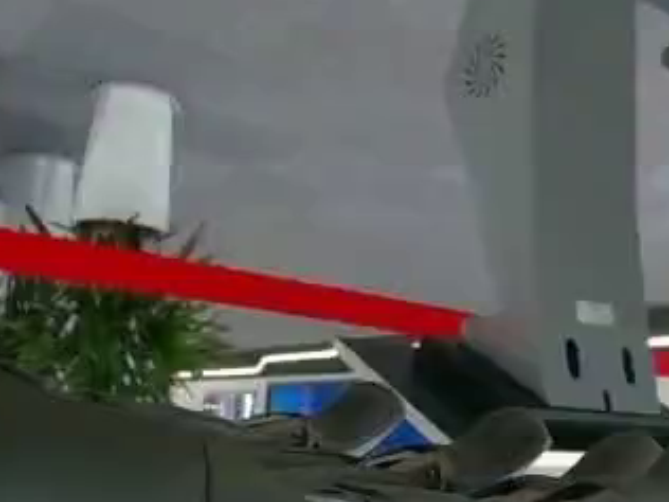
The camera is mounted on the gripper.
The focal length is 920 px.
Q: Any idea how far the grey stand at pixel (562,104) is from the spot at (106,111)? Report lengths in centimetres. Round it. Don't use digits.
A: Two hundred six centimetres
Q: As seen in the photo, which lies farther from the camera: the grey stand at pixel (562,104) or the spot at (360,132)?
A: The spot at (360,132)
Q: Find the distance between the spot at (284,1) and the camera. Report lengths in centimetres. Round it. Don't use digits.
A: Two hundred twenty-nine centimetres
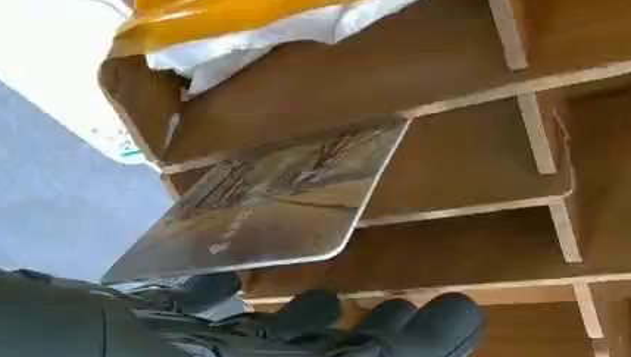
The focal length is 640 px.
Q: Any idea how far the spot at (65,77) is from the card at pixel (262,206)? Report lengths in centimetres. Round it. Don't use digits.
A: Fourteen centimetres
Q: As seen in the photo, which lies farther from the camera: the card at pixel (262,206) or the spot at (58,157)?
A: The spot at (58,157)
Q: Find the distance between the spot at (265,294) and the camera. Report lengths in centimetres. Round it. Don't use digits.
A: Nineteen centimetres
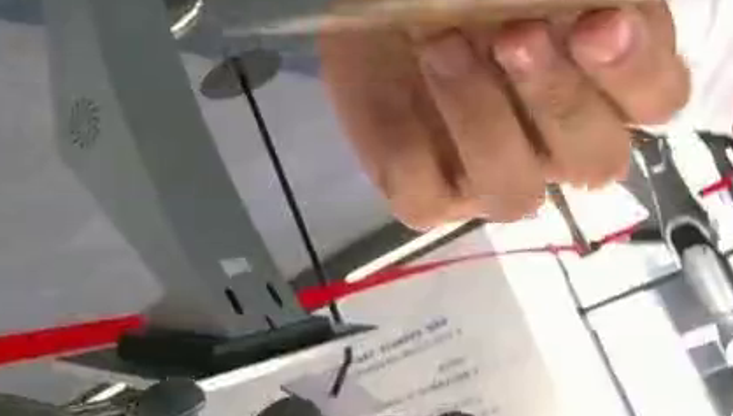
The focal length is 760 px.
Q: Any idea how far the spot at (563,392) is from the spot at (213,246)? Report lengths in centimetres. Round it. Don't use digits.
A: Four hundred nineteen centimetres
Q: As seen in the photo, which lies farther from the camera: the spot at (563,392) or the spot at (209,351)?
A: The spot at (563,392)
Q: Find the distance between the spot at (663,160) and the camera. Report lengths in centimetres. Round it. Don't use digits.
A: One hundred eighty-nine centimetres
